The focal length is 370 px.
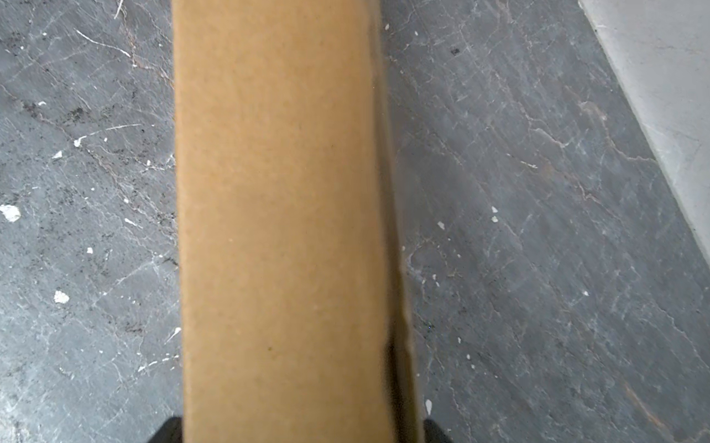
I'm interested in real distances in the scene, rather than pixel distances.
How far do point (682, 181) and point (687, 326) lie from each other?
0.137m

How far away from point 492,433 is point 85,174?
1.063 feet

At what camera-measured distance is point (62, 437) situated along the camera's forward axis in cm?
17.7

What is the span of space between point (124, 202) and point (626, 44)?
485 mm

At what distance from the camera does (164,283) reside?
0.686ft

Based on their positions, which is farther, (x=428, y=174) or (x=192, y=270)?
(x=428, y=174)

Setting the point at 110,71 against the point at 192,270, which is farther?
the point at 110,71

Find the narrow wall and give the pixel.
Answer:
[282,179]

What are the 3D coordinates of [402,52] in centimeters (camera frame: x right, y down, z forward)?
(3.5, -12.6, 30.7)

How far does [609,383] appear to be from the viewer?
348 millimetres

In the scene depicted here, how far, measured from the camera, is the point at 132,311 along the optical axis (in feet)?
0.656

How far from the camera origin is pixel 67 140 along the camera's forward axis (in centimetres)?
19.7

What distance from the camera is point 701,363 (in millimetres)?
401

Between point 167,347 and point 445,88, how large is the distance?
0.276 meters

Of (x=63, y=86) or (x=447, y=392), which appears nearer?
(x=63, y=86)

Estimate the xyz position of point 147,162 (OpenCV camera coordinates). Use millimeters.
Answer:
(-129, -34, 215)

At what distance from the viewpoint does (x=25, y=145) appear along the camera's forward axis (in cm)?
18.8

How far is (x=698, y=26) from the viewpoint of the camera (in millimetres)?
386
